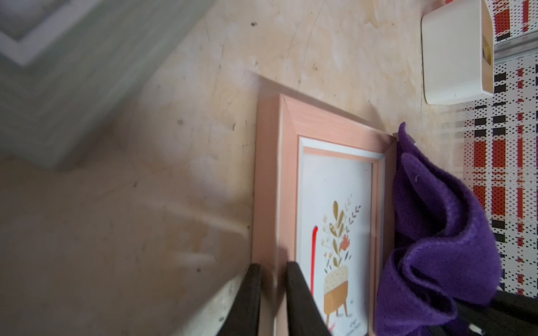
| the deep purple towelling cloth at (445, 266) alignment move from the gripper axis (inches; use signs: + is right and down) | (5, 1) |
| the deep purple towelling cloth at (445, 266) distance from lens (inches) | 5 |
